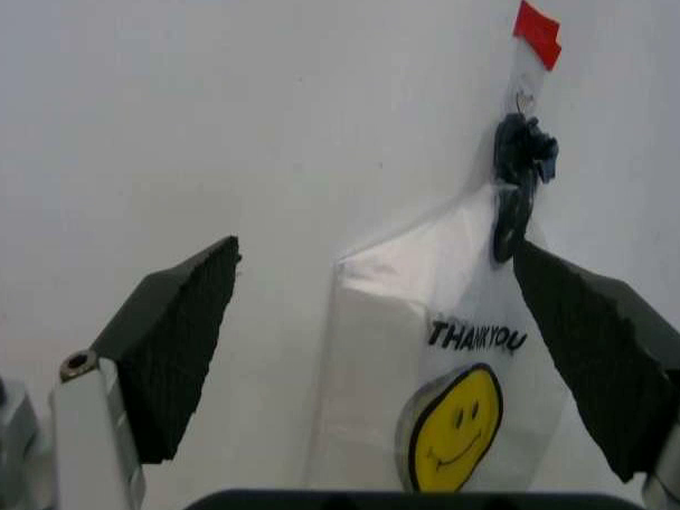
<question>So how far away from us is the spot at 573,171 in this picture? [inches]</question>
<answer>15.5</answer>
<question>Is the spot at 305,436 less than 7 inches out from the lens?</question>
<answer>no</answer>
<question>Quick one: the spot at 66,18 or the spot at 645,396, which is farther out from the camera?</question>
<answer>spot at 66,18</answer>
<question>If I'm looking through this camera, how far away is the spot at 480,431? [inches]</question>
<answer>14.7</answer>
<question>In this picture, how far from the camera is the spot at 669,199? [inches]</question>
<answer>17.6</answer>
